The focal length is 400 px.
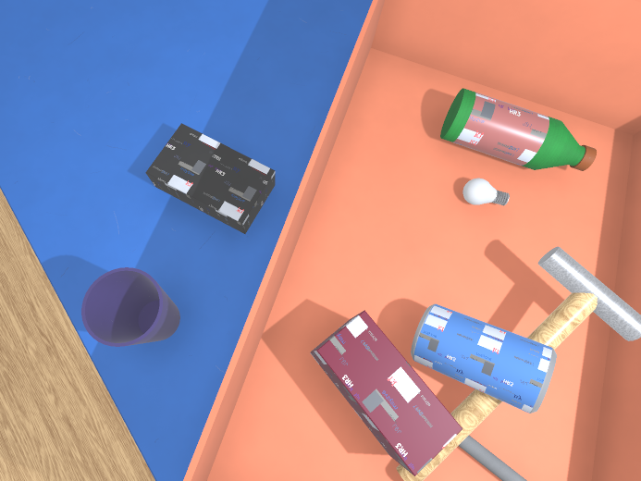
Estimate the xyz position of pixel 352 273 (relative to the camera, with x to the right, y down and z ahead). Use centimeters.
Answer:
(3.9, 4.0, 48.4)

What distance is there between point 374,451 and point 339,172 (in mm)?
331

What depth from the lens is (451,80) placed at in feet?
1.915

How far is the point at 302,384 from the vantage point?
44.1 centimetres

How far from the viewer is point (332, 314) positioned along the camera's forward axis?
0.467 metres

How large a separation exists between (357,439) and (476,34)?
1.666 ft

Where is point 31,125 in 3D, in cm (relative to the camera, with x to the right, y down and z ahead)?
(-37.5, -14.9, 50.2)

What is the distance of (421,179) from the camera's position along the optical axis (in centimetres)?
53.1

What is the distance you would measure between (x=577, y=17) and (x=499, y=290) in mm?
319

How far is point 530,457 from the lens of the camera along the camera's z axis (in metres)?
0.444

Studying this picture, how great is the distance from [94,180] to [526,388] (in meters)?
0.526

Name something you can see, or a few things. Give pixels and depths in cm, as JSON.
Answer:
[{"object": "marker", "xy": [506, 474], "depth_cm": 42.1}, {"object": "box", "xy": [387, 392], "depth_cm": 36.7}, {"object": "hammer", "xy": [550, 335], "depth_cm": 41.1}]

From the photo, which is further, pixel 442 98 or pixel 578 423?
pixel 442 98

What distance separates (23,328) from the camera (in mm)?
1009

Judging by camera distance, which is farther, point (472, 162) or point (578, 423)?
point (472, 162)

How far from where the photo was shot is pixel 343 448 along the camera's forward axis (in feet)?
1.398

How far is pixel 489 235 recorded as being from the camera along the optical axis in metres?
0.518
